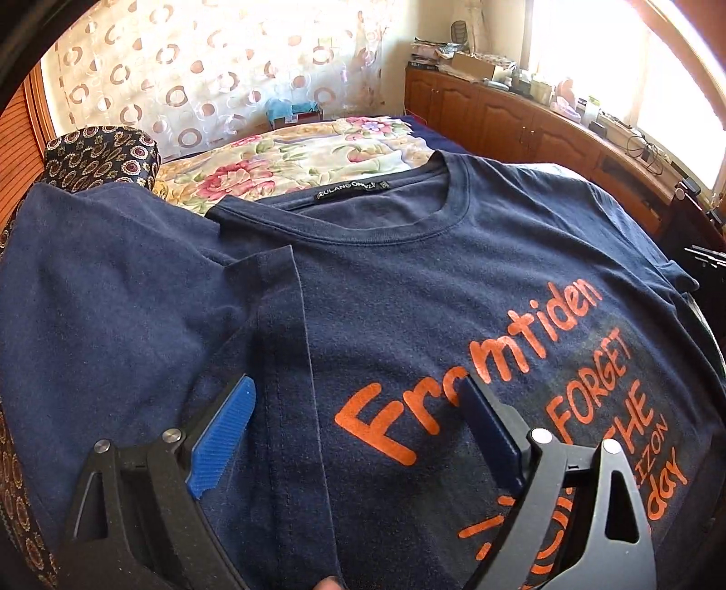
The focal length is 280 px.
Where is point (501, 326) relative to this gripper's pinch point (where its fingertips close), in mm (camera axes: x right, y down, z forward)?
(76, -24, 3)

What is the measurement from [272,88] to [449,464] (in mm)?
1894

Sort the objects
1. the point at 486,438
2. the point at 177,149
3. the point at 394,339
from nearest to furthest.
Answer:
1. the point at 486,438
2. the point at 394,339
3. the point at 177,149

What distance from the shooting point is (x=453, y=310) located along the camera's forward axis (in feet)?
0.451

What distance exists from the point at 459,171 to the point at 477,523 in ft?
0.813

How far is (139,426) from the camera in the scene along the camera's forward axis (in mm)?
74

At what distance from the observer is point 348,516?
0.084m

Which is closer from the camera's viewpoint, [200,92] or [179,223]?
[179,223]

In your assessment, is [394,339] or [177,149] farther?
[177,149]

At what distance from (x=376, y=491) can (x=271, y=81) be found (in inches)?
74.65

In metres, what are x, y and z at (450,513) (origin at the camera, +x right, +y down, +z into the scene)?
(0.037, 0.082, 0.084)

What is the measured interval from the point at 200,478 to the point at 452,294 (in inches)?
5.44

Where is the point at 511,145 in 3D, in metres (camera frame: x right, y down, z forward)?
(0.791, -0.817, 1.100)

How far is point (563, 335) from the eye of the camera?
5.12 inches

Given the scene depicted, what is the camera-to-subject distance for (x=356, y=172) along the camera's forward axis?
0.722 m

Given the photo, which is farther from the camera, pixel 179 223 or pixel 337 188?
pixel 337 188

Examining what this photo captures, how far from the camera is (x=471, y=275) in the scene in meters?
0.152

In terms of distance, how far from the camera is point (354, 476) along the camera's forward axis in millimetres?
93

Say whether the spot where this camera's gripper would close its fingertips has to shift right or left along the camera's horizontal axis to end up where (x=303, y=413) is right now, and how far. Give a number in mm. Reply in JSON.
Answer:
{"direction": "left", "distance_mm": 21}

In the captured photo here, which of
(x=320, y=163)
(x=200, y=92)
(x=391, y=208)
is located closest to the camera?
(x=391, y=208)

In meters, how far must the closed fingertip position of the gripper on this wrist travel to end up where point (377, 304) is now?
0.038

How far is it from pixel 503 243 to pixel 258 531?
0.210 metres

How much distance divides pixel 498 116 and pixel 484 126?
0.119 m

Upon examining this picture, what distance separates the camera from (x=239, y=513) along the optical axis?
7.9 centimetres

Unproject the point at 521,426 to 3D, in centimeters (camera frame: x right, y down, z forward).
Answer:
(5.2, 3.8, 7.2)

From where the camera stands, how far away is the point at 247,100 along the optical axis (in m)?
1.262

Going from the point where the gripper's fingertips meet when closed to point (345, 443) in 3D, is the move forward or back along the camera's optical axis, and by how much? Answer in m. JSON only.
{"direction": "back", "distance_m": 0.029}
